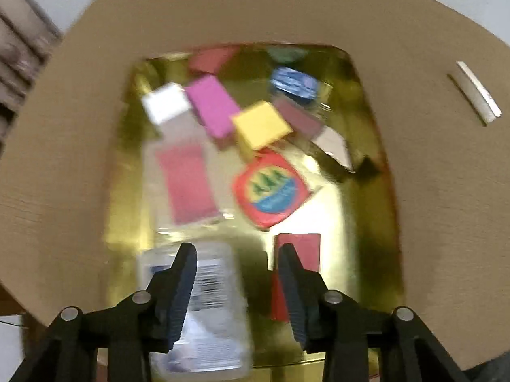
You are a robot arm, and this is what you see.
Do you see a yellow block anywhere? Yes
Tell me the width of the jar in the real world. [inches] Not in the image
Report the depth value at the pink block @ (211, 106). [inches] 7
Find a red round-logo packet and give the pixel. (272, 187)
